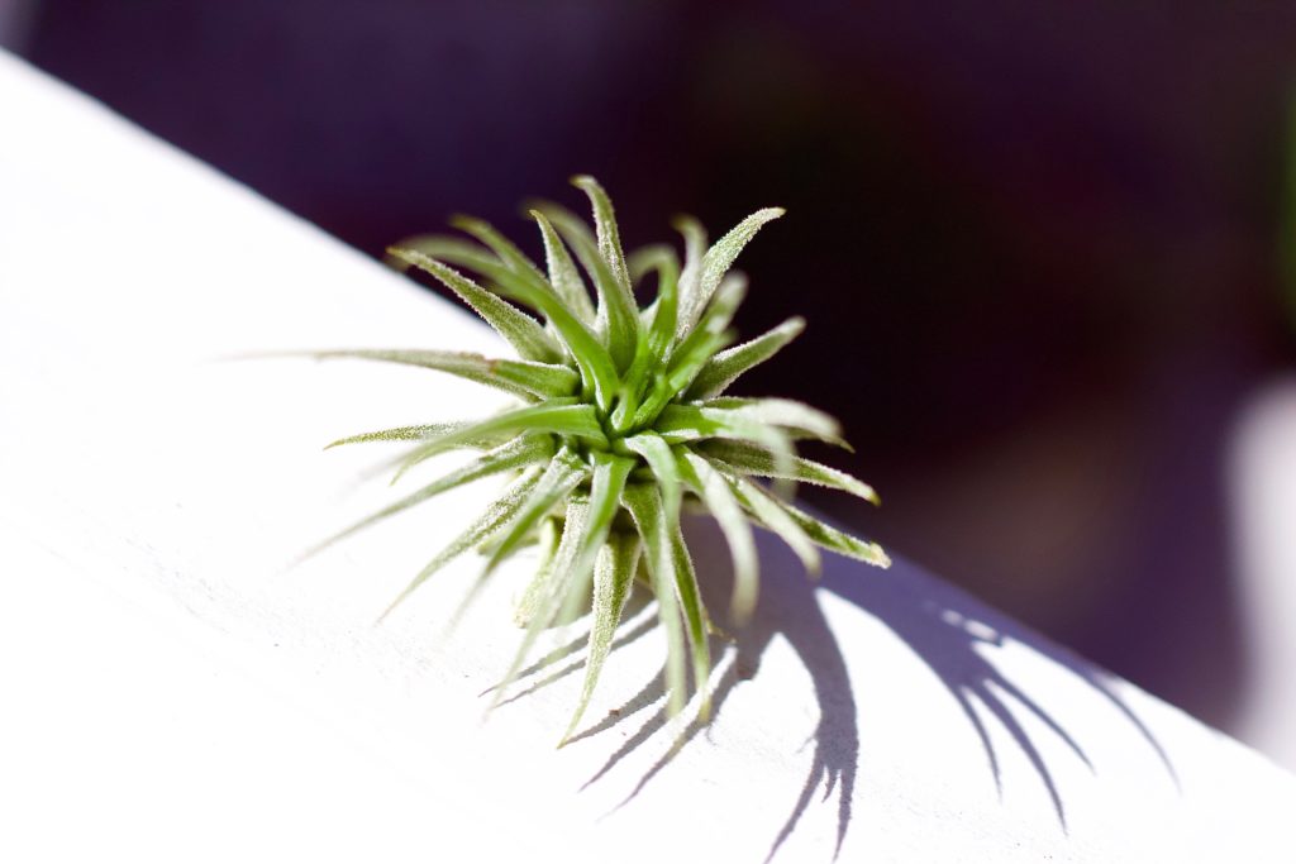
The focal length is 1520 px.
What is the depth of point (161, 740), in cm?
18.0
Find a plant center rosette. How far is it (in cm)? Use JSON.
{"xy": [615, 429], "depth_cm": 19.8}
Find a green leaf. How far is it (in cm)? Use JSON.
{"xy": [477, 370], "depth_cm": 19.5}
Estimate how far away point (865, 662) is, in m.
0.228
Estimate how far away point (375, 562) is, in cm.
21.1
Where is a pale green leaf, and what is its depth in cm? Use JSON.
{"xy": [462, 477], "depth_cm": 19.0}
